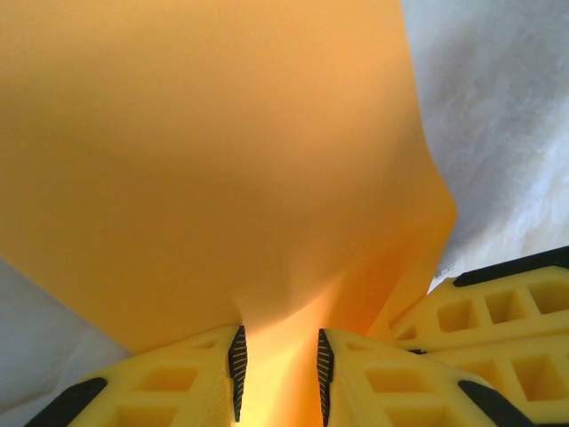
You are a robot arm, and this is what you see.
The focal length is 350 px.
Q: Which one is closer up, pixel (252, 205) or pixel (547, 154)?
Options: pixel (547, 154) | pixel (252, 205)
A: pixel (252, 205)
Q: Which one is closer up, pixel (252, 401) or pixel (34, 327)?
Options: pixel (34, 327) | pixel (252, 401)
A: pixel (34, 327)
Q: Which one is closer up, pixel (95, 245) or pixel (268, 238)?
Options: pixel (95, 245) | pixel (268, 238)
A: pixel (95, 245)
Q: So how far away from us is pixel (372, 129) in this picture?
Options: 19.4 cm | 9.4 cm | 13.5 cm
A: 9.4 cm
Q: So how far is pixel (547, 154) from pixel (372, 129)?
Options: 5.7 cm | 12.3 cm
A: 12.3 cm
